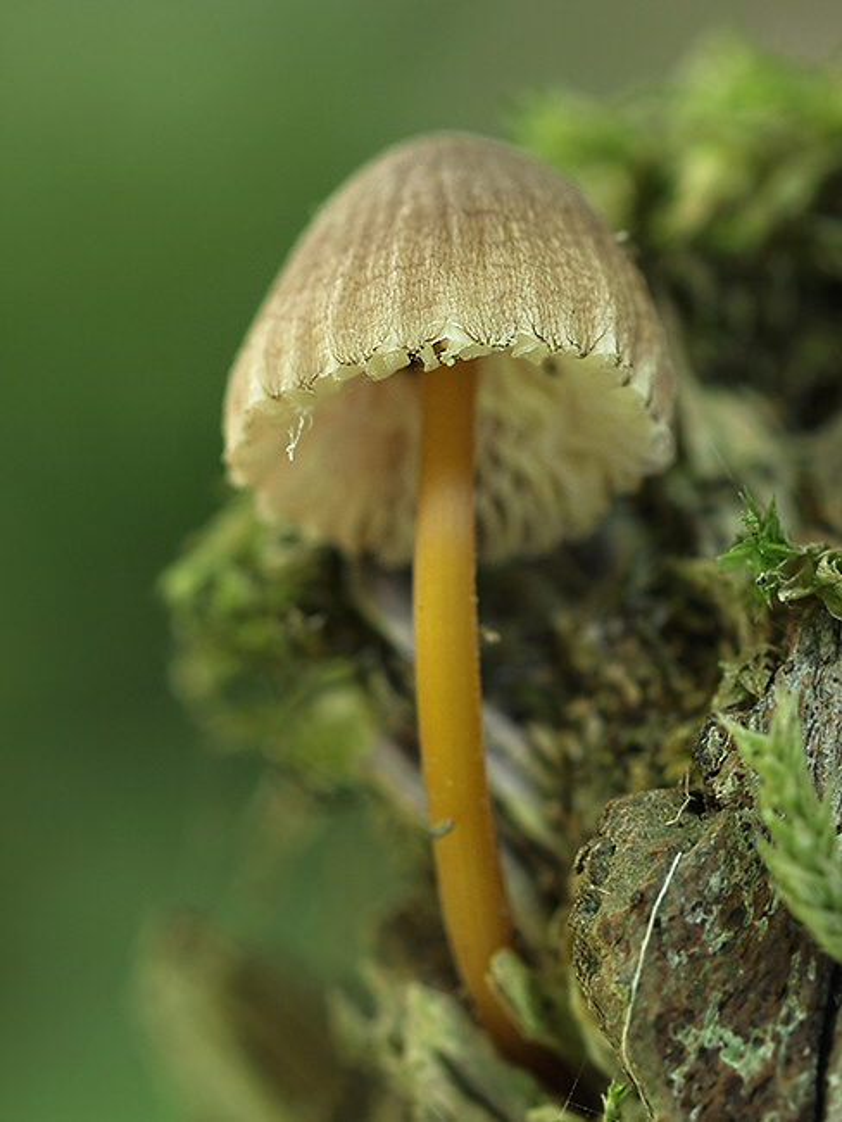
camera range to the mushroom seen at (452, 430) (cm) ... 4.9
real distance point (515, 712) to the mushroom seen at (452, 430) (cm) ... 1.2
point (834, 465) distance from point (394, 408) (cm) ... 1.8
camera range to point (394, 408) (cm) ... 5.6
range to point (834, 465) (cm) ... 5.6
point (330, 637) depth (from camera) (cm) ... 5.7
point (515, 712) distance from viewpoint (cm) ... 5.3
